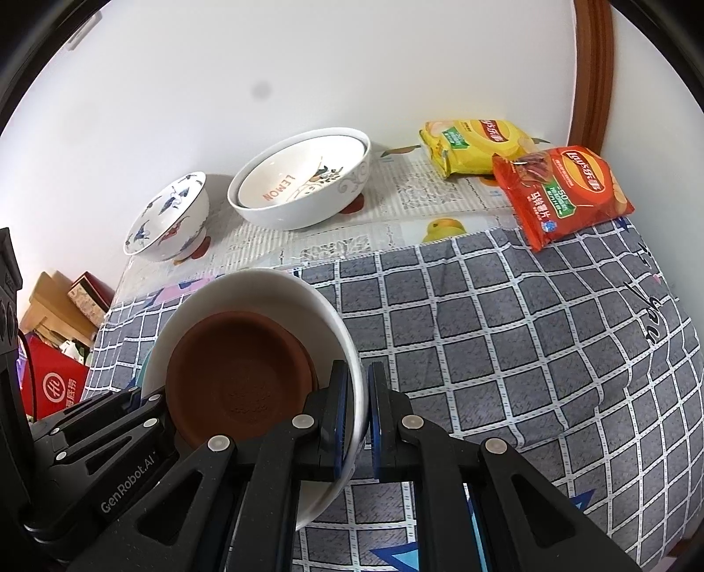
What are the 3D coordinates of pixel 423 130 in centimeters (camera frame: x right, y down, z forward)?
(9.5, -24.9, 33.3)

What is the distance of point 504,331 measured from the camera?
0.674ft

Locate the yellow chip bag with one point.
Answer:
[475,145]

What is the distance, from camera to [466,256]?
24.8cm

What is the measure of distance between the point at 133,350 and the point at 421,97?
56.8cm

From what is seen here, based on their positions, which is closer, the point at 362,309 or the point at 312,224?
the point at 362,309

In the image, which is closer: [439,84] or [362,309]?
[362,309]

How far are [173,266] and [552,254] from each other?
1.752 ft

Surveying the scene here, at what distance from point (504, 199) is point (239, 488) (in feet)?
1.198

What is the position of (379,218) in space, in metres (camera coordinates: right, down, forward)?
(0.025, -0.096, 0.310)

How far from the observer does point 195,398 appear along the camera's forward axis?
10.7cm

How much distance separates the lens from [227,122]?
0.326 meters

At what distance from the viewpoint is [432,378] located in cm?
20.2

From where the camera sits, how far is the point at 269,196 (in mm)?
360

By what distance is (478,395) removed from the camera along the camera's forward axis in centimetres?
18.5

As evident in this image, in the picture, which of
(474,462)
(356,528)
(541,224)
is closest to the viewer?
(474,462)

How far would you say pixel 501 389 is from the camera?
0.182m

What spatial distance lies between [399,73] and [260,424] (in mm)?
449
